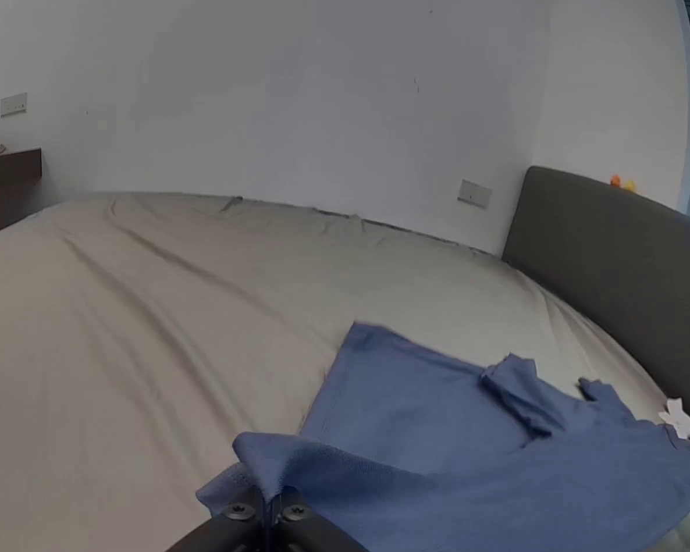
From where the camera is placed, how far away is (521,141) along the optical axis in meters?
1.50

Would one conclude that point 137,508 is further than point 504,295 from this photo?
No

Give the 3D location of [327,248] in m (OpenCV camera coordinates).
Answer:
(-0.047, -0.076, 0.921)

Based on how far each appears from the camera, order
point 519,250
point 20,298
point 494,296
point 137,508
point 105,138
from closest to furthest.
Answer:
point 137,508
point 20,298
point 494,296
point 105,138
point 519,250

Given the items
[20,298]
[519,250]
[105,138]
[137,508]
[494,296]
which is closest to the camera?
[137,508]

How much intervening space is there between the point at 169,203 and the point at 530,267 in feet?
5.00

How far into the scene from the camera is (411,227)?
5.156 feet

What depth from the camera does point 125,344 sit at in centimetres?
33.9

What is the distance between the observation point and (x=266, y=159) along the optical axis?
52.46 inches

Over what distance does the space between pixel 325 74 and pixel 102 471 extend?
1467 mm

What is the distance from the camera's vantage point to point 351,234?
1.16m

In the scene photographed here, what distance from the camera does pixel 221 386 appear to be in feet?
1.06

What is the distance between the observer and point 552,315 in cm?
96.8

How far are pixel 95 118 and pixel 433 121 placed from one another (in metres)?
1.46

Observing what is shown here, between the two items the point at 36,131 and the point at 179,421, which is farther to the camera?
the point at 36,131

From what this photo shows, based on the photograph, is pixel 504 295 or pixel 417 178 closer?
pixel 504 295

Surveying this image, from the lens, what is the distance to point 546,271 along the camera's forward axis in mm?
1309

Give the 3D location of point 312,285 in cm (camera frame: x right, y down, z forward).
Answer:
(-6.4, 1.9, 64.9)

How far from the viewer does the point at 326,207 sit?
146.1 cm

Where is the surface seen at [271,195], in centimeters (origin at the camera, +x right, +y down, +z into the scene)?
(-30.0, -35.3, 139.4)

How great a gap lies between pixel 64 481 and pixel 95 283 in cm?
39.5

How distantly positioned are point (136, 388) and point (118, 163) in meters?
1.33

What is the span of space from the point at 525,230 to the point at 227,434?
159.6 centimetres
